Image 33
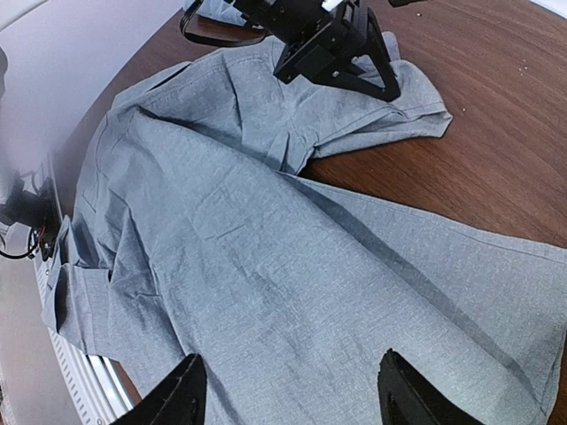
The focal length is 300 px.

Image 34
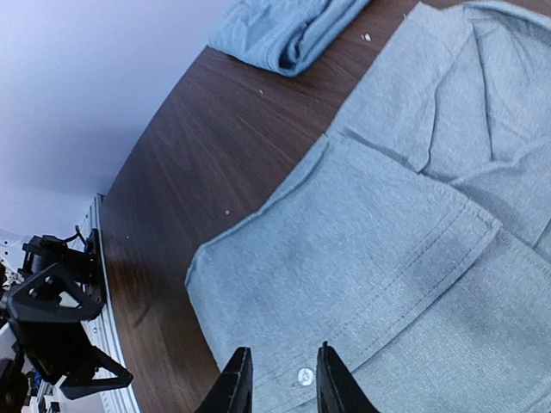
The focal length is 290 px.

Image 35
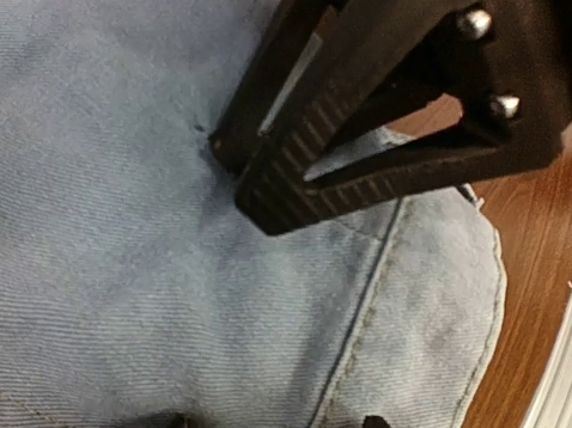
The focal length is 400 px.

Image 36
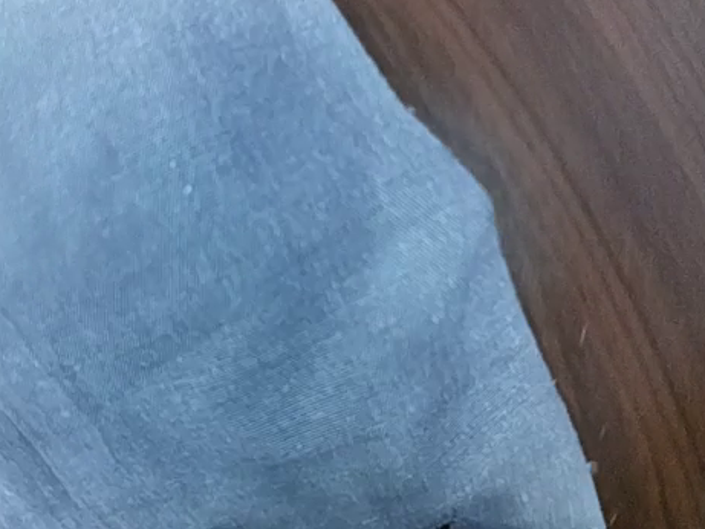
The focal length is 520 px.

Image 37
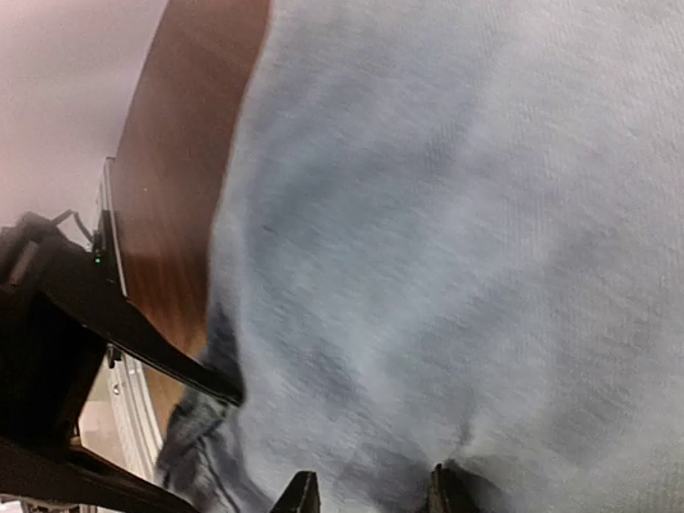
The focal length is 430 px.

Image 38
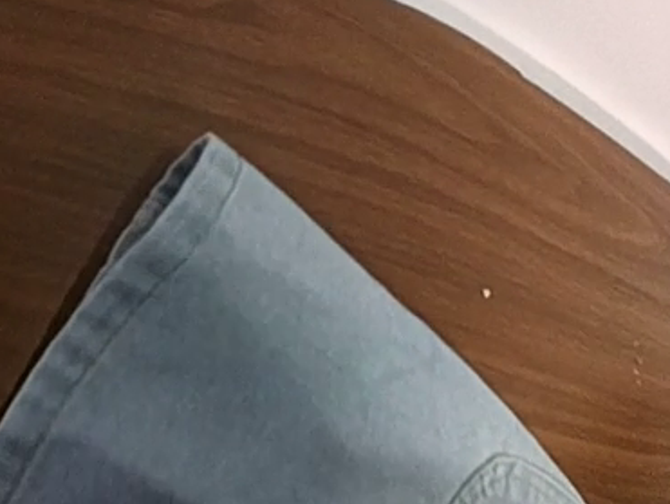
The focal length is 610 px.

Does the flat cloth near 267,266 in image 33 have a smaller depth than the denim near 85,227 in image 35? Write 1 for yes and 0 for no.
0
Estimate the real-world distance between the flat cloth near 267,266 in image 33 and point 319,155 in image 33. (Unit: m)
Approx. 0.109m.
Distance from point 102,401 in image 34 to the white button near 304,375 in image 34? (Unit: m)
Approx. 0.435m.
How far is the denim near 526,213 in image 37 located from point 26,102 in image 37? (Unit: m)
Approx. 0.608m.
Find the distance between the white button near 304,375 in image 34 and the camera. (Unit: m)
Approx. 0.161m.
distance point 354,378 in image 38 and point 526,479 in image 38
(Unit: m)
Approx. 0.107m.
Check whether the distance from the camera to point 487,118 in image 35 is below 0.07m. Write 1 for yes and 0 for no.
0
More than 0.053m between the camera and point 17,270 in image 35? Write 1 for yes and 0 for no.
1
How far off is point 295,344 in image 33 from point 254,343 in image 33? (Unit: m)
Approx. 0.036m.
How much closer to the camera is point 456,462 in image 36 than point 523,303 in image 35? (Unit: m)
0.120m.
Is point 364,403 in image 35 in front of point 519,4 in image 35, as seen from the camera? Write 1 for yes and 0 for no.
0
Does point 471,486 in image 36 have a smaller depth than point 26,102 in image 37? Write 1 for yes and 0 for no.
1
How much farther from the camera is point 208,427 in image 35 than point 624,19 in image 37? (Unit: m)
0.025m.
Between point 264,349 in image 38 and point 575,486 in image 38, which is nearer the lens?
Point 264,349 in image 38.
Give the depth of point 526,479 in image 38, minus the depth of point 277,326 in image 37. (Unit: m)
0.129m.
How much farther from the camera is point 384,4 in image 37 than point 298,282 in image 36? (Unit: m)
0.045m.
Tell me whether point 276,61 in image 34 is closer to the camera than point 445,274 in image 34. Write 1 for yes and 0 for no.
0
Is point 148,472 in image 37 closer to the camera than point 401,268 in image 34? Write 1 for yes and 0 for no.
0
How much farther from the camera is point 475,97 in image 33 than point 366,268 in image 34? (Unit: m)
0.070m.
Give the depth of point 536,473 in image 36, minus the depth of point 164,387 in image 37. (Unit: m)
-0.185m.
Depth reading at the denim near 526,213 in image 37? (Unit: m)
Approx. 0.079m.
